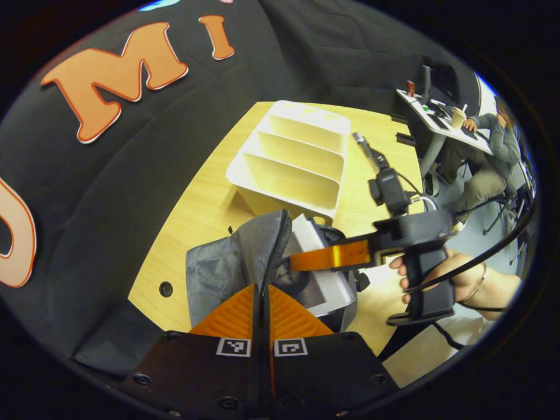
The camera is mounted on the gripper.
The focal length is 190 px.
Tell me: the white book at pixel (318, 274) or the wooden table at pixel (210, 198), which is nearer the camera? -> white book
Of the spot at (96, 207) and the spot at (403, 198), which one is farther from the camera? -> spot at (96, 207)
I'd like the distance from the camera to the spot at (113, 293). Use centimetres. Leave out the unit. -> 34.9
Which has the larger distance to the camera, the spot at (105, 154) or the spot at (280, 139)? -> spot at (280, 139)
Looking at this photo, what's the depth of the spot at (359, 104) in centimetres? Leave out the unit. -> 91.9
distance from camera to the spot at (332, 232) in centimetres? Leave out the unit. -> 40.1
